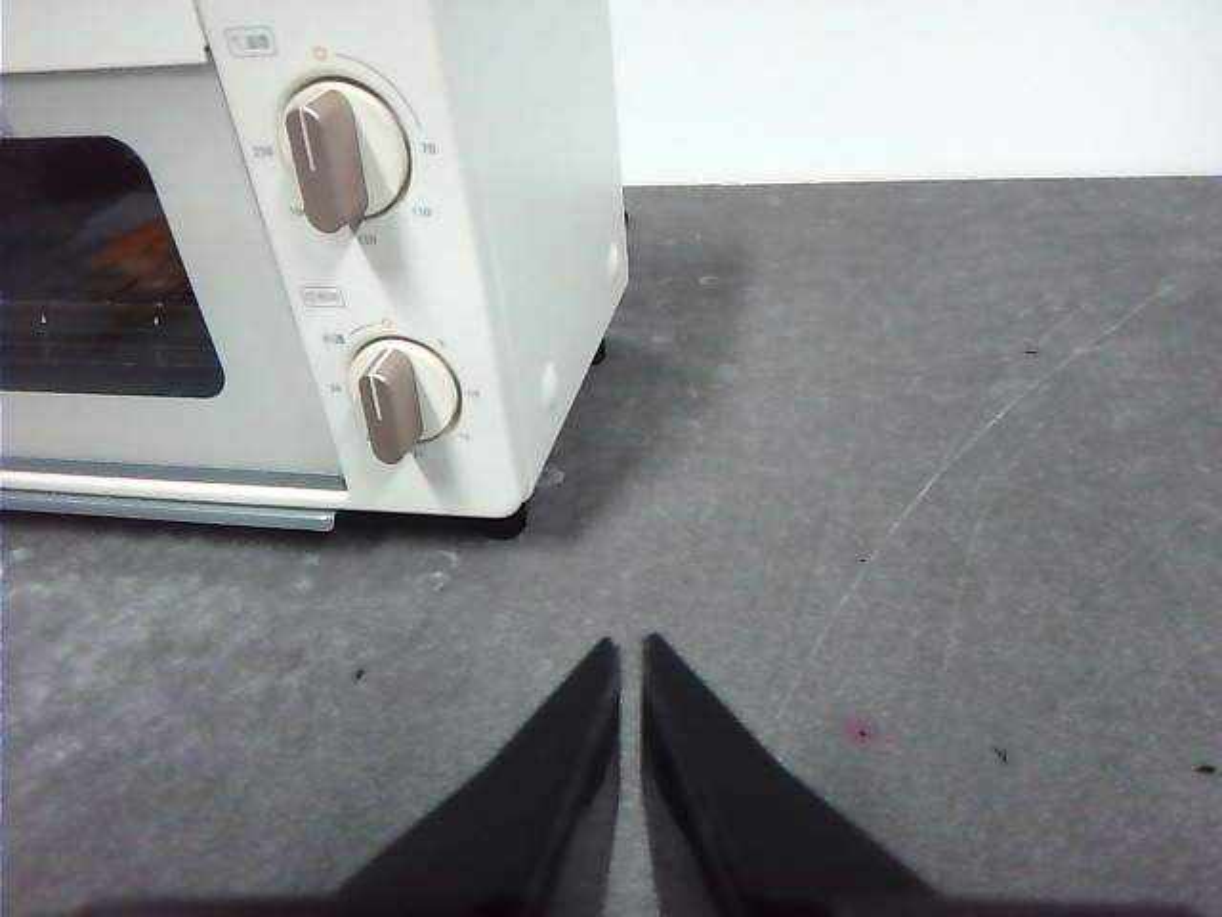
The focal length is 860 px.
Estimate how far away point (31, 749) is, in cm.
26.3
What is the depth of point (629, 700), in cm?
11.7
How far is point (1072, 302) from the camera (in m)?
0.476
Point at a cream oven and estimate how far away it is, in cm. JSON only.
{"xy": [316, 266], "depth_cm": 25.7}
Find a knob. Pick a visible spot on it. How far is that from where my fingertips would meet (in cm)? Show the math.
Where the fingertips would meet: at (633, 662), depth: about 12.3 cm
Knob: at (346, 144), depth: about 22.5 cm
Forward = object depth - fingertip depth = 22.5 - 12.3 = 10.2 cm
Right of the fingertips: about -7.4 cm
Down from the fingertips: about -11.1 cm
Straight-line distance = sqrt(forward^2 + right^2 + down^2) = sqrt(10.2^2 + (-7.4)^2 + (-11.1)^2) = 16.8 cm
